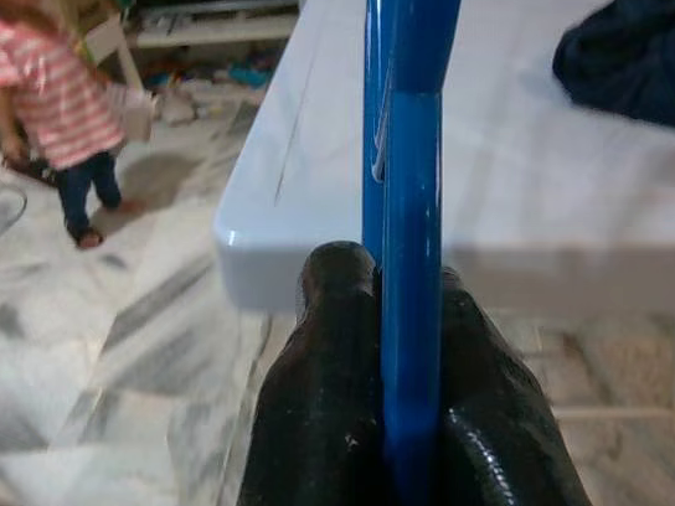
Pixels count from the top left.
Q: Find the difference in distance from the camera, the surface at (x=320, y=107) versus the surface at (x=563, y=140). Measure in centimeters. No need to be exact.
A: 5 cm
Q: How much further away from here is the surface at (x=671, y=88) than the surface at (x=479, y=248), in centimeters? No need to be exact.
A: 6 cm
Q: What's the distance to the surface at (x=26, y=337) from the camera position, in centimeters? No need to be exact.
A: 118 cm
Q: Is the surface at (x=558, y=200) at less than 45 cm from the camera? Answer yes or no.
A: yes
Q: From the viewpoint of this shot, is the surface at (x=397, y=67) under 8 cm away? Answer yes or no.
A: yes
